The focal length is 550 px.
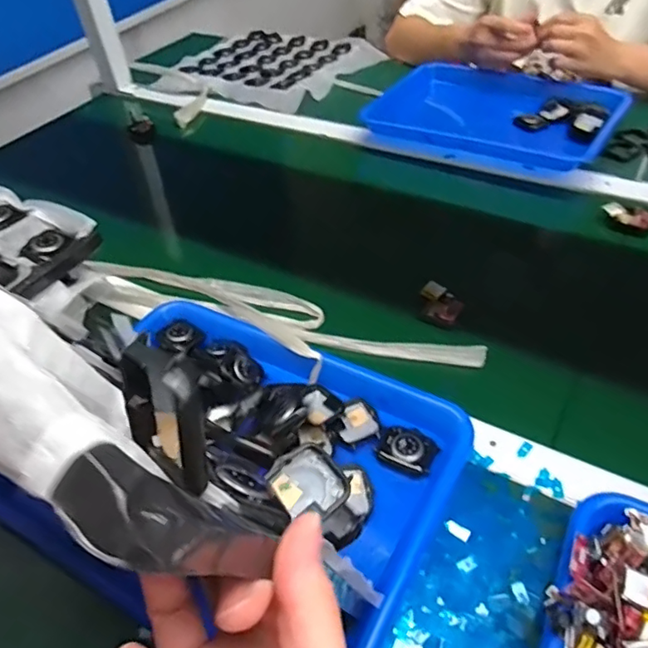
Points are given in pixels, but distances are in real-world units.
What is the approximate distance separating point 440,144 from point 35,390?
2.438 ft

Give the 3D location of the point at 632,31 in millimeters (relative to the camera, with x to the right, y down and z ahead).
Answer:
(488, -461, 887)

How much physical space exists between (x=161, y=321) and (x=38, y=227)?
13.8 centimetres

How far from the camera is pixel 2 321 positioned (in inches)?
5.75

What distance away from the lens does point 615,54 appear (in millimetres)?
788

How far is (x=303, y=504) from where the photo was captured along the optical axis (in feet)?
0.948

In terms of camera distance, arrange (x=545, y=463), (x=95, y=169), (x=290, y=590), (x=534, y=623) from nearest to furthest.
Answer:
(x=290, y=590) < (x=534, y=623) < (x=545, y=463) < (x=95, y=169)

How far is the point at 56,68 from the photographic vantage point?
140.0cm

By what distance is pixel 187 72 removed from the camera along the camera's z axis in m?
1.033

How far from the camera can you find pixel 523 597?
365 mm

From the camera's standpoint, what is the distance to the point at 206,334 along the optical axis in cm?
53.0

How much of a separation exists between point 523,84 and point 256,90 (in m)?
0.436

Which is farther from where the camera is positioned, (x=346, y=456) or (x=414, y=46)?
(x=414, y=46)

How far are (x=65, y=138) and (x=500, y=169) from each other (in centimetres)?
73.7

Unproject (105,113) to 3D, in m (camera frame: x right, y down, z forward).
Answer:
(-0.398, -0.382, 1.009)

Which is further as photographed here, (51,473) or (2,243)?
(2,243)

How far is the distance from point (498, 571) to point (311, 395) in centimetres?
19.6

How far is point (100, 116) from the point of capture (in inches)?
39.48

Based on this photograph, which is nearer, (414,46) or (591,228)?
(591,228)

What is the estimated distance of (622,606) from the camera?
311mm

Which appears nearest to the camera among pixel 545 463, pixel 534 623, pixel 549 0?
pixel 534 623

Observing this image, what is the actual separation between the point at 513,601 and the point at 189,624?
0.251 m

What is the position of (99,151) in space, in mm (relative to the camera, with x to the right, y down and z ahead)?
(-407, -311, 1005)
